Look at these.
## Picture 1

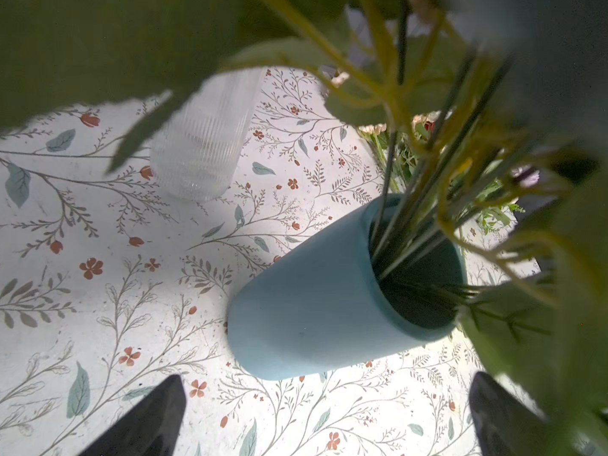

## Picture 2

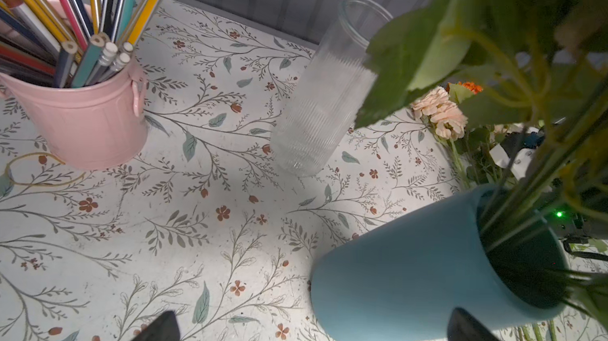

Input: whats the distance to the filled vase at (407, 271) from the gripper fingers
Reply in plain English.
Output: Distance from the fingertips to the filled vase at (407, 271): 105 mm.
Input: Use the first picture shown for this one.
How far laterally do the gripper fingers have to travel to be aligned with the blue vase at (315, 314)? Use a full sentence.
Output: The side-to-side move that centers the gripper on the blue vase at (315, 314) is 4 mm to the left.
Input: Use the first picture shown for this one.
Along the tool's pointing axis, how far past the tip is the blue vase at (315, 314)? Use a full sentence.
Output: Along where the gripper points, the separation between its tips and the blue vase at (315, 314) is 59 mm.
